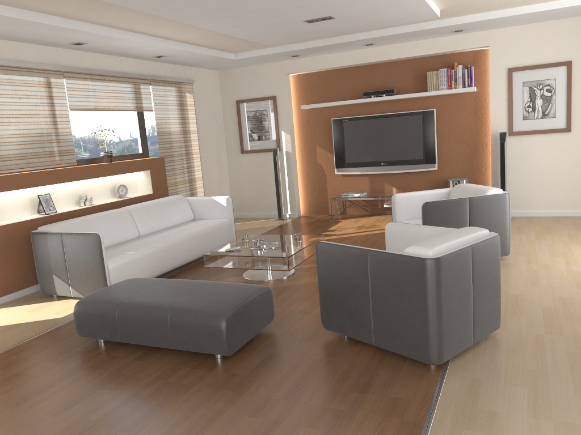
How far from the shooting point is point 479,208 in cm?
469

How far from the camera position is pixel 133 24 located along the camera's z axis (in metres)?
5.10

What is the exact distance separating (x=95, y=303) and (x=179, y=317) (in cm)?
73

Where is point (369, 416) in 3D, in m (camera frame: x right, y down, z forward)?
(0.38, 0.96, 2.43)

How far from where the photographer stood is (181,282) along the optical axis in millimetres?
3732

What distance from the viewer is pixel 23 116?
16.8ft

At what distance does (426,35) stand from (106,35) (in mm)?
4062

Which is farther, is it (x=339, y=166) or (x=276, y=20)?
(x=339, y=166)

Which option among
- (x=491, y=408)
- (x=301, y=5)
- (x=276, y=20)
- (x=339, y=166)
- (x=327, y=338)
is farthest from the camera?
(x=339, y=166)

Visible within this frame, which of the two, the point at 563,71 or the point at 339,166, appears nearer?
the point at 563,71

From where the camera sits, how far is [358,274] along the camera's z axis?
3075 mm

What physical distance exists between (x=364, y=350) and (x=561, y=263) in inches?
99.5

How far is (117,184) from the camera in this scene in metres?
6.54

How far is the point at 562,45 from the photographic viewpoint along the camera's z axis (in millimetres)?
6343

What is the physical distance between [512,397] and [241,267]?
2728 millimetres

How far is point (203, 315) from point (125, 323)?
0.62m

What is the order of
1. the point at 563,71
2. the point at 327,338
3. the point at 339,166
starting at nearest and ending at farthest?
the point at 327,338 → the point at 563,71 → the point at 339,166

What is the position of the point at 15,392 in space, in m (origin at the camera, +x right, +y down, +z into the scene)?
(-1.62, 1.03, 2.97)

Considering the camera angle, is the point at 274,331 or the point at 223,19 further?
the point at 223,19

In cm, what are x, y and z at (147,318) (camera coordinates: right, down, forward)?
(-93, 66, 328)

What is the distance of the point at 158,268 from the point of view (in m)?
5.05

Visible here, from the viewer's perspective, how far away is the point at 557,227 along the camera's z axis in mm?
6038

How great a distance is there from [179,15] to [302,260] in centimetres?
250
